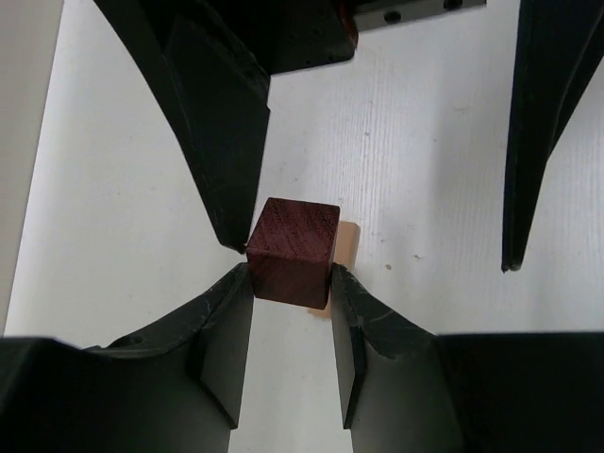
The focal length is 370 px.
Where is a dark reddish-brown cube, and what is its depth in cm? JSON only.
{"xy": [290, 247], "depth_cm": 12.8}
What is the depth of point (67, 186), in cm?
47.4
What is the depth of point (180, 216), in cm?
41.4
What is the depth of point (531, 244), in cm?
30.2
